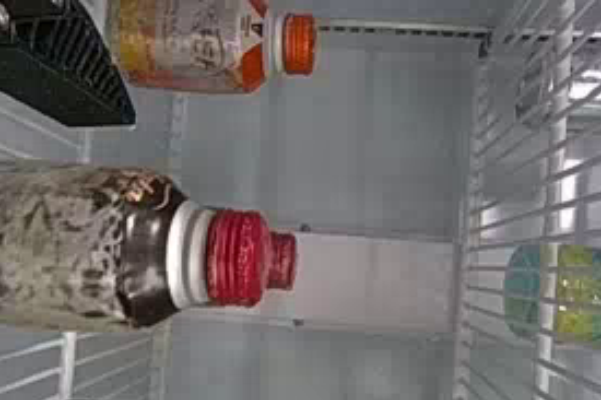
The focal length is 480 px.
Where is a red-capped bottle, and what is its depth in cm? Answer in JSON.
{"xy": [64, 245], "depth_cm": 16.2}
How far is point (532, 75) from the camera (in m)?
0.322
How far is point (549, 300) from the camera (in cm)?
25.4
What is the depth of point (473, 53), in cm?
44.0
